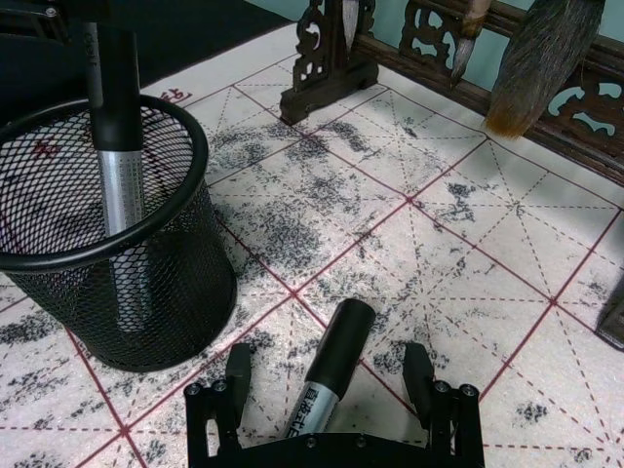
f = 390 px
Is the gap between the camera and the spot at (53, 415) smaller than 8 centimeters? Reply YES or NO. NO.
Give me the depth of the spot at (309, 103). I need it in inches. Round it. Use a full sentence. Seen from the camera, the spot at (309, 103) lies at a depth of 12 inches.
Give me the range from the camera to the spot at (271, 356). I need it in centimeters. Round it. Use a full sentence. The distance between the lens and the spot at (271, 356) is 19 centimeters.
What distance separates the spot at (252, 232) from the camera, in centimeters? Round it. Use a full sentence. The distance from the camera to the spot at (252, 232) is 24 centimeters.
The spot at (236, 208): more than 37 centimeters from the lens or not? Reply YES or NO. NO.
